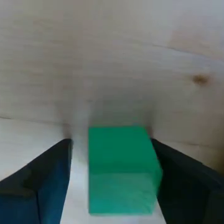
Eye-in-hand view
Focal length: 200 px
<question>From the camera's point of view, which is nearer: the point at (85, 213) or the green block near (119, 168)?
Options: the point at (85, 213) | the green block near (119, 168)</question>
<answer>the green block near (119, 168)</answer>
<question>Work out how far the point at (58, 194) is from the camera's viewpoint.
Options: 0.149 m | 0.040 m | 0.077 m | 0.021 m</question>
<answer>0.077 m</answer>
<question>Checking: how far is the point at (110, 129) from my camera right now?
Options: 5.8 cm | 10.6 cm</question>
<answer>10.6 cm</answer>
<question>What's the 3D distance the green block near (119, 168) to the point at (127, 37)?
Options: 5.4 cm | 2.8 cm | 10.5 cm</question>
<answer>5.4 cm</answer>
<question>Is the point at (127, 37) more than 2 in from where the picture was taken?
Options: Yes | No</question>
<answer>Yes</answer>
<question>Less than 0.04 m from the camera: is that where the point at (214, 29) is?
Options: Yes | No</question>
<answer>No</answer>
